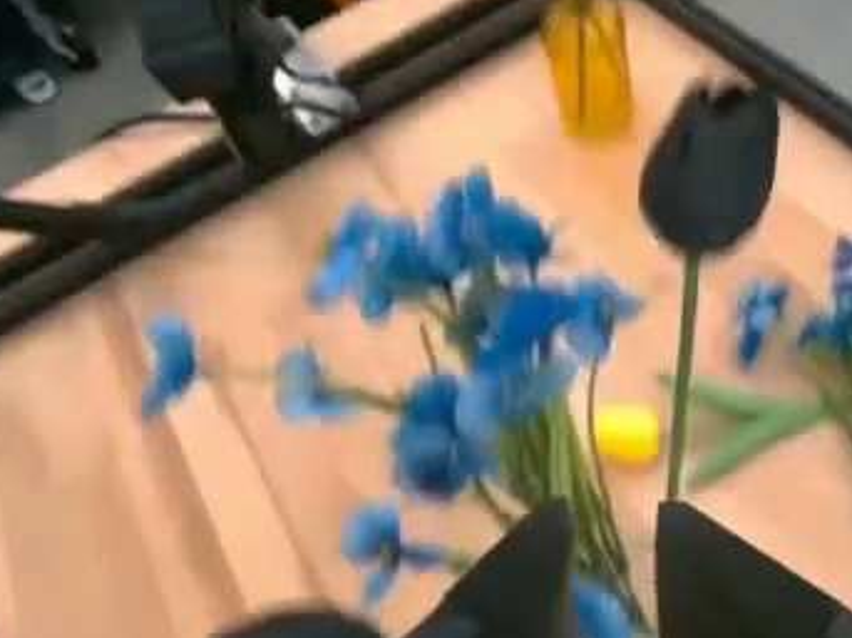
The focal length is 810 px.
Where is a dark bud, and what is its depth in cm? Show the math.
Pixel: (706, 177)
Edges: (659, 141), (768, 195)
Span in the image = sqrt((768 - 659)^2 + (195 - 141)^2) = 122 px
Actual span: about 3.3 cm
Distance from the camera = focal length * actual span / span in the image = 810 * 3.3 / 122 = 21.9 cm
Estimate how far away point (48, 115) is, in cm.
239.1
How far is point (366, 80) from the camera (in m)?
0.749
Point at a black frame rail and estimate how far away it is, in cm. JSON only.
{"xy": [100, 234], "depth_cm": 67.9}
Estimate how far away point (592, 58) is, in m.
0.618
